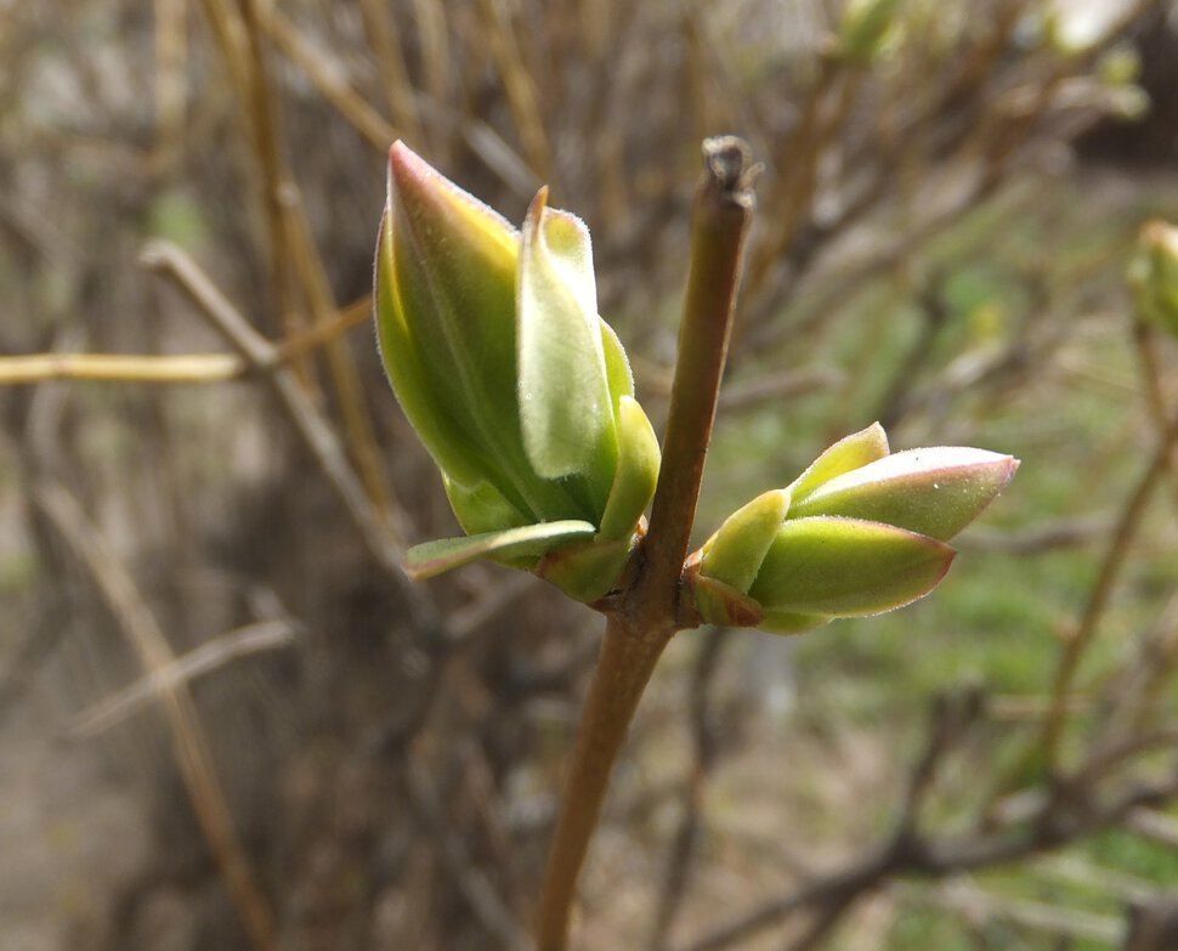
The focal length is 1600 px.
Please identify which of the thin dry twig @ column 180, row 673 and the brown stem @ column 698, row 369 is nearest the camera.
The brown stem.
please estimate depth for the pale green bud sheath @ column 510, row 383
0.092 m.
Let me know the depth of the leaf @ column 562, row 351.
0.088 m.
Is distance camera to the surface at column 718, row 220 smaller than 0.1 m? Reply YES or NO.
YES.
Please determine how far apart the pale green bud sheath @ column 510, row 383 and the thin dry twig @ column 180, row 673 are.
0.113 m.
